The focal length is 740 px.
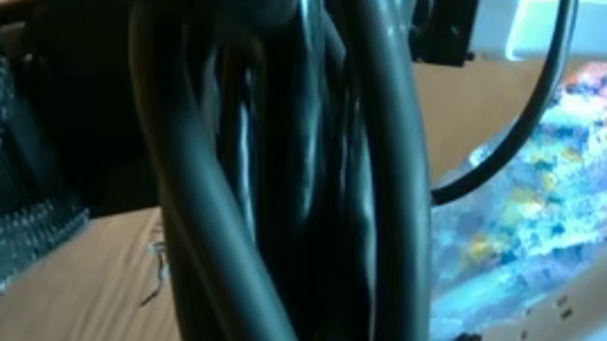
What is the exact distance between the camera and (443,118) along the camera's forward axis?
3.151 feet

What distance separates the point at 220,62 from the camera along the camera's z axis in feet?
0.237

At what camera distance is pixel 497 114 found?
0.946 m

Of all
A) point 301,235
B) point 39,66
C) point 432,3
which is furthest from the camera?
point 432,3

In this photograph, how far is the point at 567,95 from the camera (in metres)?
0.934

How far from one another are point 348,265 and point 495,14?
0.225 meters

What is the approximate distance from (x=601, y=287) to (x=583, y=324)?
0.022 metres

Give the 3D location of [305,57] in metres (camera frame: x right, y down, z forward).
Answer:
(0.000, -0.011, 0.072)

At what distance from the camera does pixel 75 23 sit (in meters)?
0.215

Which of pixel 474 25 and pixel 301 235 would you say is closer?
pixel 301 235

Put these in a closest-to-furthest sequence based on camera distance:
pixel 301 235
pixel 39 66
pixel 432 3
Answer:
pixel 301 235 < pixel 39 66 < pixel 432 3

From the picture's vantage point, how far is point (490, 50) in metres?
0.284

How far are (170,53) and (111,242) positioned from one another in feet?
1.583

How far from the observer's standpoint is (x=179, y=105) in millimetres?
67

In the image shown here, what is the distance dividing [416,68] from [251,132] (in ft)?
2.908

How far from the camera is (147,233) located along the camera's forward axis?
567mm

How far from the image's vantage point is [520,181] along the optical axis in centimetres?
99.5

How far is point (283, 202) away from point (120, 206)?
175mm

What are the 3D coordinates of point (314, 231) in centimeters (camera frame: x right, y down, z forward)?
(0.1, 0.6, 7.3)

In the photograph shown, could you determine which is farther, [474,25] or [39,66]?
[474,25]

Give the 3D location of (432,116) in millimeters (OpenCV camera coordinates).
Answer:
(169, -69, 961)
